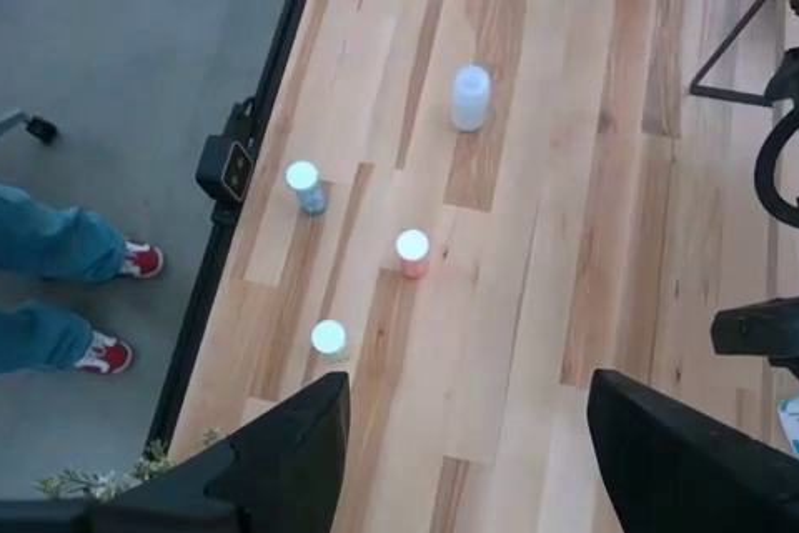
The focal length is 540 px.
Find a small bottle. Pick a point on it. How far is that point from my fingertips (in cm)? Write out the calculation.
Where the fingertips would meet: at (473, 395), depth ≈ 10.9 cm
Small bottle: at (473, 77), depth ≈ 47.9 cm
Forward = object depth - fingertip depth = 47.9 - 10.9 = 37.0 cm
Right of the fingertips ≈ 3.6 cm
Down from the fingertips ≈ -22.1 cm
Total distance = sqrt(forward^2 + right^2 + down^2) = sqrt(37.0^2 + 3.6^2 + (-22.1)^2) = 43.2 cm
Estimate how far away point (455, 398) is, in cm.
47.1
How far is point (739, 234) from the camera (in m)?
0.51
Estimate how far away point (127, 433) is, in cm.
126.3
